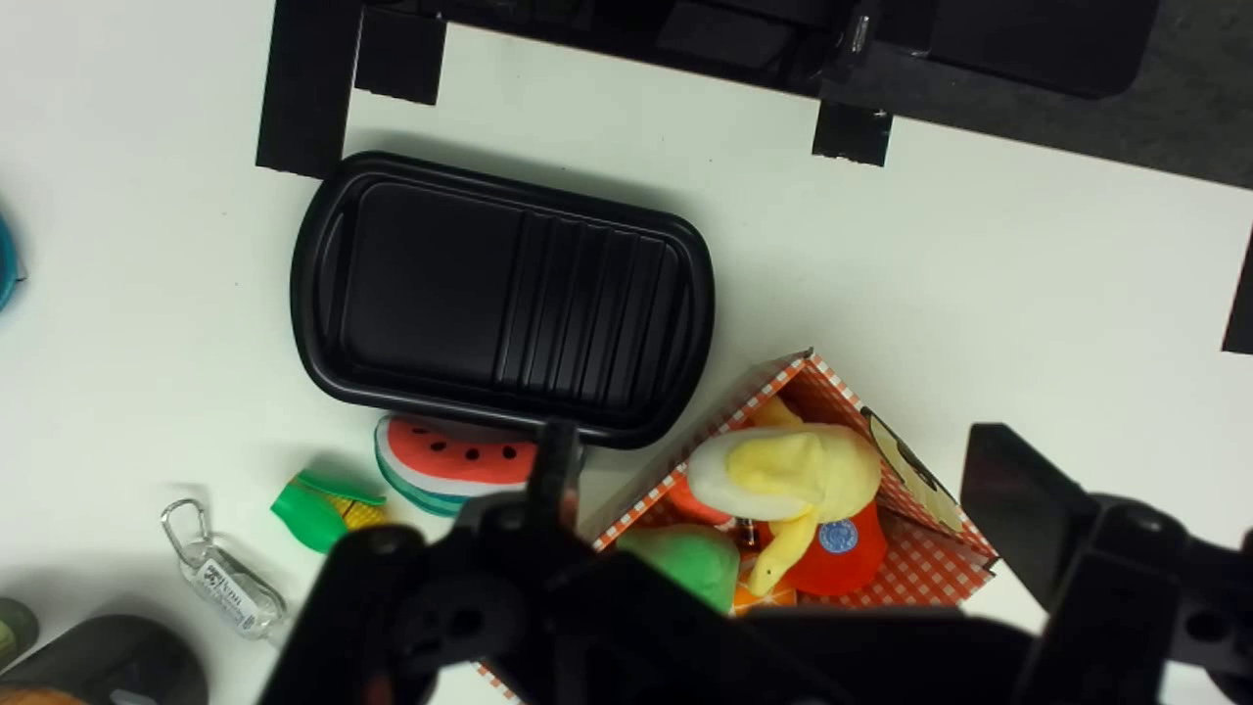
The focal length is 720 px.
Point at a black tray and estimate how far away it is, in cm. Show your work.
Pixel: (420, 283)
Edges: (292, 261), (708, 350)
Span in pixels = sqrt((708 - 292)^2 + (350 - 261)^2) = 425 px
Actual span ≈ 25.9 cm
Distance from the camera = focal length * actual span / span in pixels = 720 * 25.9 / 425 = 43.9 cm
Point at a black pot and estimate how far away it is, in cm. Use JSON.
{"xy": [123, 651], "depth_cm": 44.0}
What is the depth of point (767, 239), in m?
0.47
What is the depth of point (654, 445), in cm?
49.1
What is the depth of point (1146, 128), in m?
1.16
